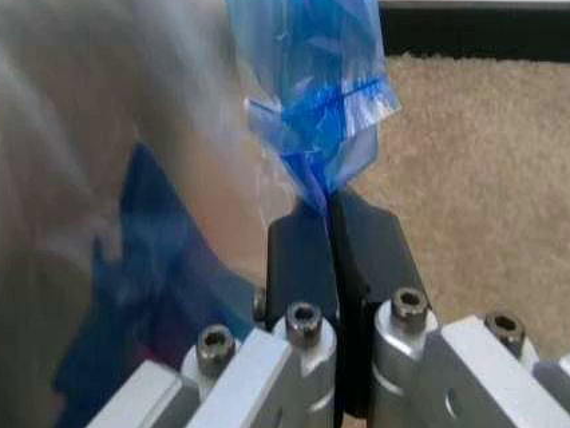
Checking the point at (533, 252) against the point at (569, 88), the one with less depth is the point at (533, 252).
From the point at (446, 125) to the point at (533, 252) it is 12 cm.
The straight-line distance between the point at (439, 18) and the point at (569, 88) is 14 cm.
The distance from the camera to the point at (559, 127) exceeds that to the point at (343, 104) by 30 cm.
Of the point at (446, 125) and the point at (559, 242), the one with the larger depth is the point at (446, 125).
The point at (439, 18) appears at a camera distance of 45 cm.
